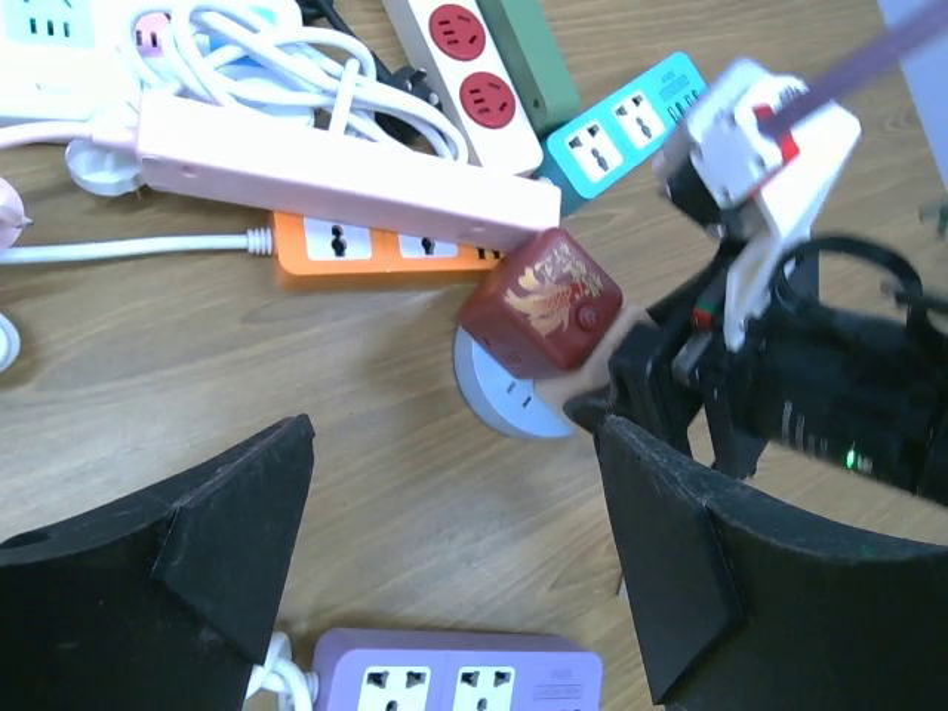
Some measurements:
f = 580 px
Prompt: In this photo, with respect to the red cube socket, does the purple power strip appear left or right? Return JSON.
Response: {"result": "left"}

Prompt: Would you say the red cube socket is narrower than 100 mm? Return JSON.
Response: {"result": true}

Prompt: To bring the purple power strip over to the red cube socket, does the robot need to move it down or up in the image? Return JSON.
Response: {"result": "up"}

